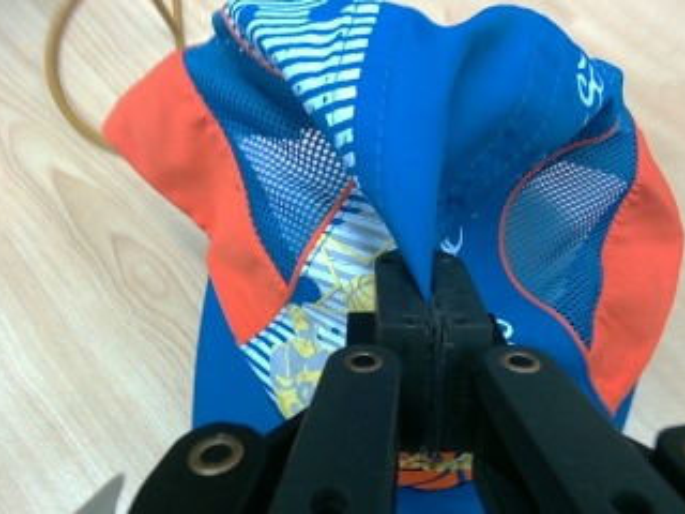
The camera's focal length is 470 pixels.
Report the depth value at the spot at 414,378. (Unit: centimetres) 8.2 centimetres
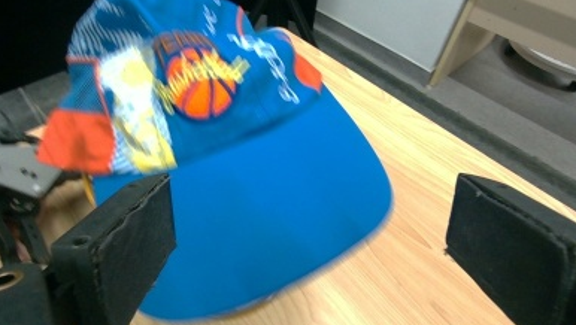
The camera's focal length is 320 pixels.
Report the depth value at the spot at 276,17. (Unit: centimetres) 160.4 centimetres
